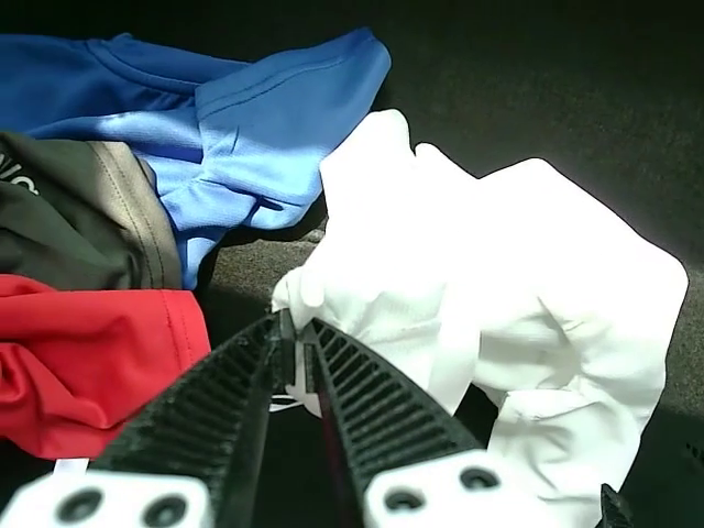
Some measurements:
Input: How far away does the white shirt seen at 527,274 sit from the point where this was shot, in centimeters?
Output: 20.3
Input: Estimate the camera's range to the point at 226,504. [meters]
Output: 0.080
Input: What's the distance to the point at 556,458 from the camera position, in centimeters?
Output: 20.3
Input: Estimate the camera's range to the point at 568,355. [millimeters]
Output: 204
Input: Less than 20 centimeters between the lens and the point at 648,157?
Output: no
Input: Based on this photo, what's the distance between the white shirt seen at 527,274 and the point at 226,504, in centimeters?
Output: 15.8
